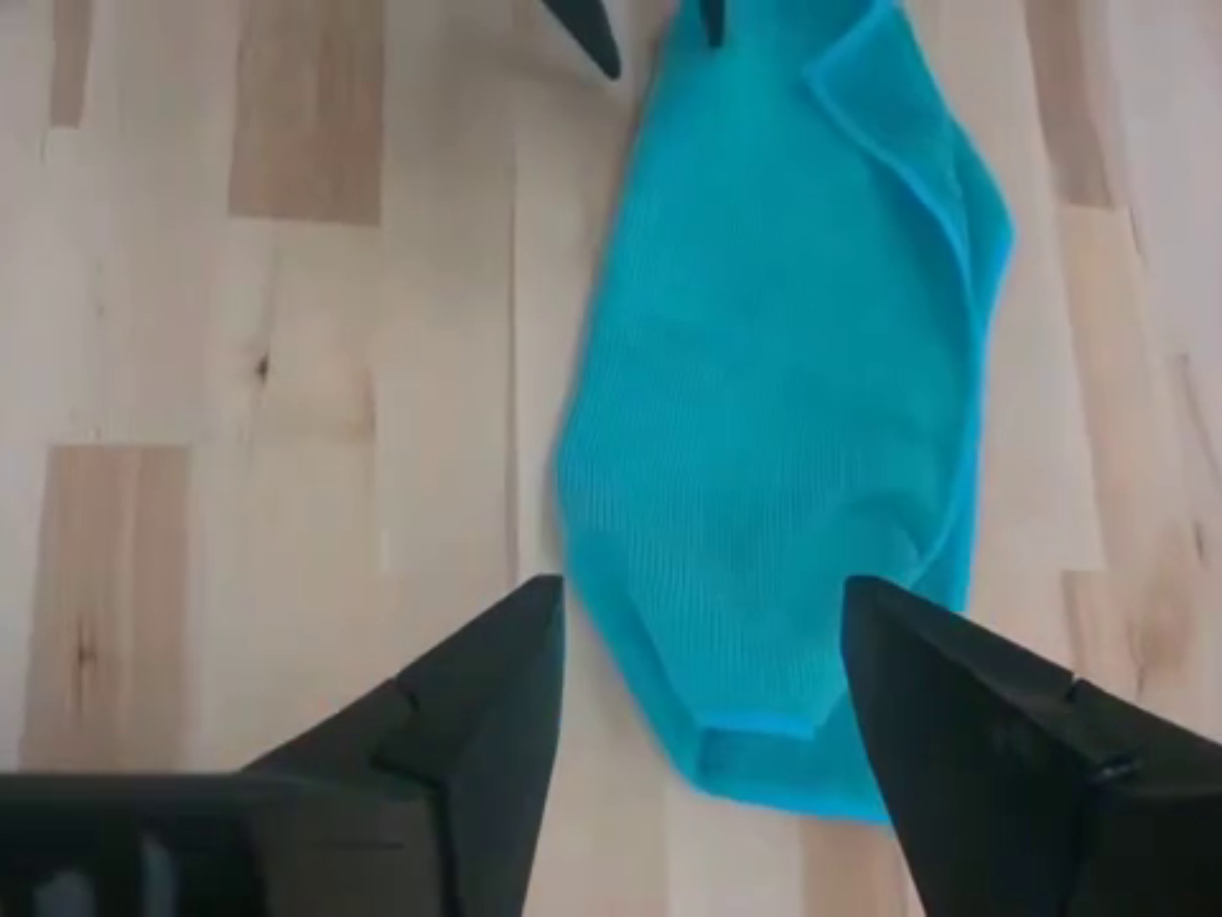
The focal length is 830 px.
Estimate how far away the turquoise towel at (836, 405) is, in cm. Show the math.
Actual size: about 14.2 cm
Edge pixels: (581, 374), (975, 423)
Apparent size = sqrt((975 - 581)^2 + (423 - 374)^2) = 397 px
Distance = focal length * actual size / apparent size = 830 * 14.2 / 397 = 29.7 cm
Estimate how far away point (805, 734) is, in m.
0.26
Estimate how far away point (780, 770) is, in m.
0.26
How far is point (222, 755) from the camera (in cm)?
22.8
